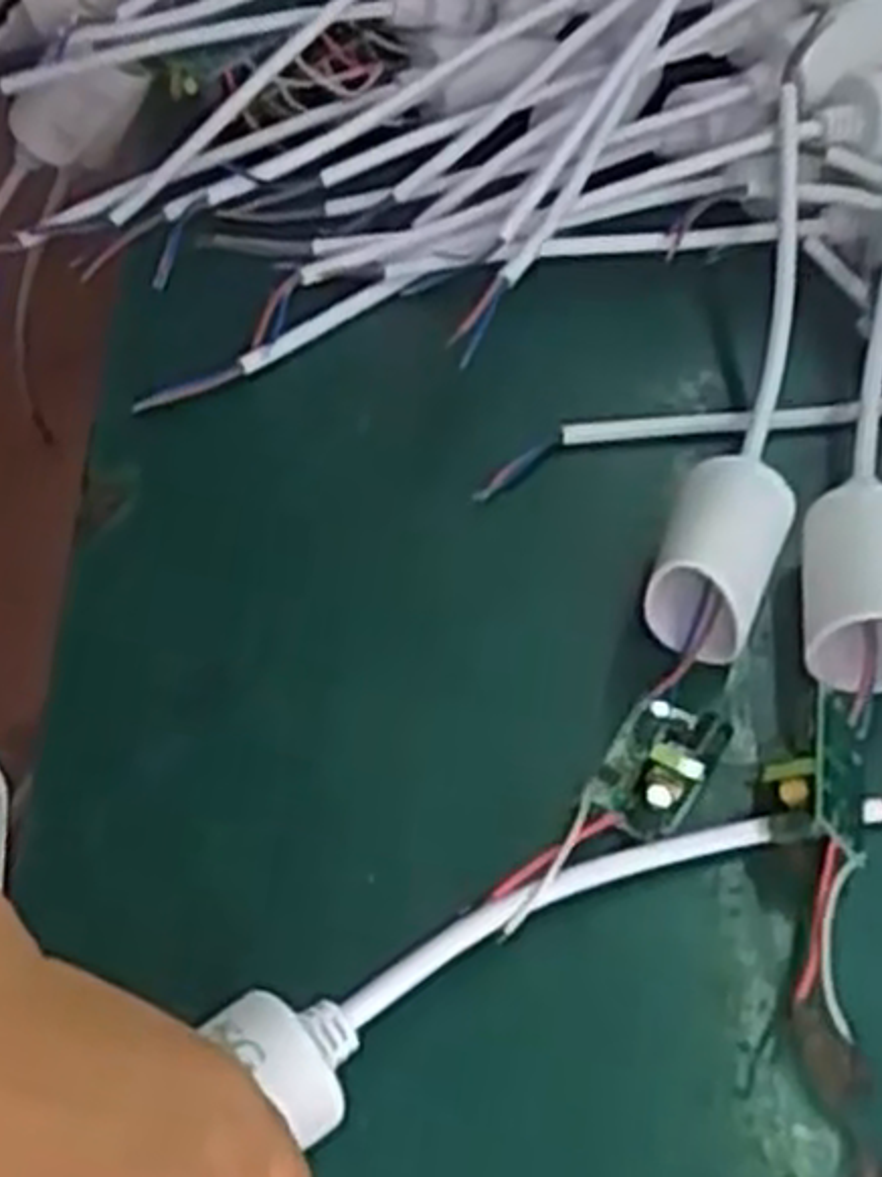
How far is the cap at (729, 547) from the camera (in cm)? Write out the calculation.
Edge pixels: (754, 458), (678, 652)
Actual size ≈ 5.0 cm
Size in pixels = √((754 - 678)² + (652 - 458)²) = 208 px
Focal length ≈ 1490 px
Distance = focal length × actual size / size in pixels = 1490 × 5.0 / 208 = 35.8 cm
